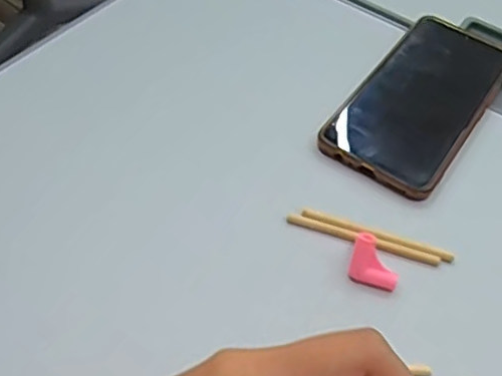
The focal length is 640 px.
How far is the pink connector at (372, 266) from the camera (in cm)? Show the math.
Opposite edges: (349, 263), (398, 277)
Real size ~ 2.6 cm
Apparent size = sqrt((398 - 349)**2 + (277 - 263)**2) = 51 px
Depth = focal length * real size / apparent size = 640 * 2.6 / 51 = 32.6 cm
